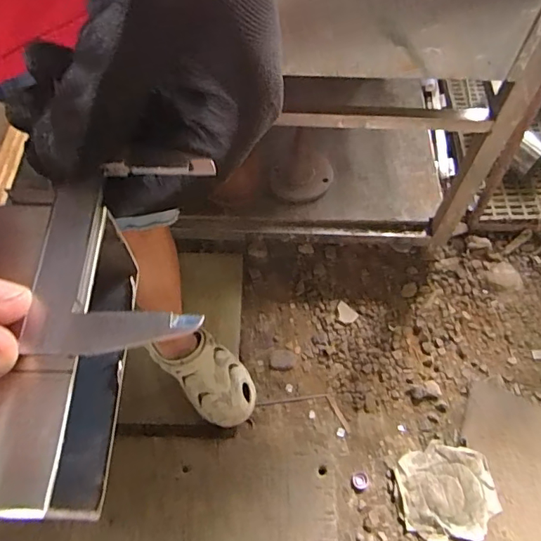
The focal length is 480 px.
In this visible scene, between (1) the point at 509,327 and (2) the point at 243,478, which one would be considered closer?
(2) the point at 243,478

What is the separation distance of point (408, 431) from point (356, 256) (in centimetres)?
41.3

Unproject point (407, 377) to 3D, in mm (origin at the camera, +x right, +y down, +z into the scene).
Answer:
(295, 230, 1036)

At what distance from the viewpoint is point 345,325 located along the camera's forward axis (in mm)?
1089

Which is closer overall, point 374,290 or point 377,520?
point 377,520

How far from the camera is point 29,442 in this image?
0.439 ft

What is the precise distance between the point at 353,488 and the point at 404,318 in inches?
15.05

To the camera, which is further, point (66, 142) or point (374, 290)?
point (374, 290)

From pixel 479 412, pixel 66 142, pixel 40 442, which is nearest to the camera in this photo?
pixel 40 442

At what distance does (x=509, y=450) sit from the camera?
0.951 metres

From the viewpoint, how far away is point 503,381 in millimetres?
1019

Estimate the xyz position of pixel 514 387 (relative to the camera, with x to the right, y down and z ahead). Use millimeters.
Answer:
(513, 246, 1013)

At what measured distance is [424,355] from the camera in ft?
3.473

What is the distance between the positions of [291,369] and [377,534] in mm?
349

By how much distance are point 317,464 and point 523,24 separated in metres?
0.772

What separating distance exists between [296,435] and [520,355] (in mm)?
525

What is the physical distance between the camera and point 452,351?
3.470ft

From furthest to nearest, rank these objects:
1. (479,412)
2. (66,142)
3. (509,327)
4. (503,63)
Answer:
(509,327), (479,412), (503,63), (66,142)

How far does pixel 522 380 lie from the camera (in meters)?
1.023

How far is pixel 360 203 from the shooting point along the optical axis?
1.084 meters

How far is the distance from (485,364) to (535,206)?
0.417 meters

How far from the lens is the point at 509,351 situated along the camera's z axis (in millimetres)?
1058

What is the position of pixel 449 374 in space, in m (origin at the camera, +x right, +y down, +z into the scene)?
(0.383, 0.223, 1.032)
